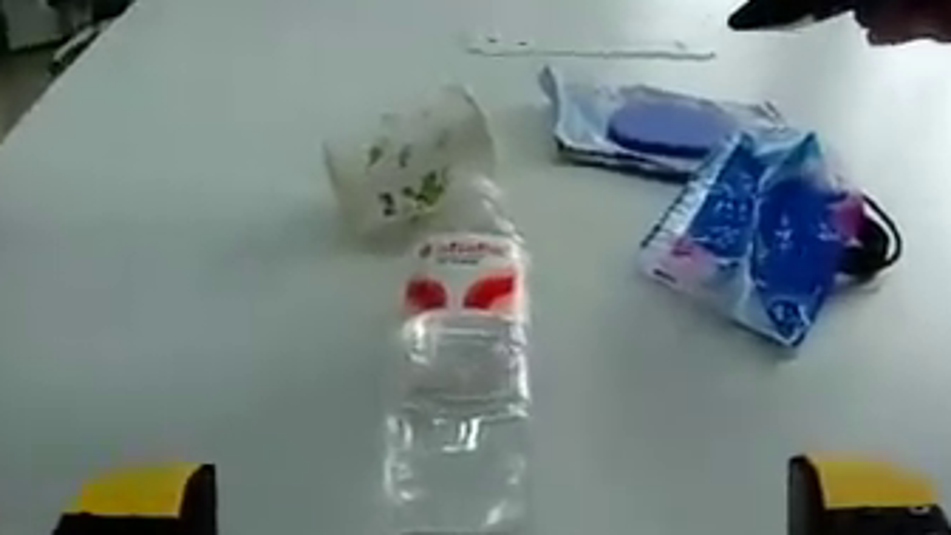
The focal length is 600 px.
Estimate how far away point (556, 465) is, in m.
0.223
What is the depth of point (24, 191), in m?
0.338
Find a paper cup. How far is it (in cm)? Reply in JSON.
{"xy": [392, 176], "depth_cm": 31.3}
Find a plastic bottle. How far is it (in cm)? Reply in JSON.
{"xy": [457, 426], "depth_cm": 20.1}
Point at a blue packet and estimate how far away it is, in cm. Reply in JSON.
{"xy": [751, 239], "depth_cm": 28.4}
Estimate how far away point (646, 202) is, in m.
0.385
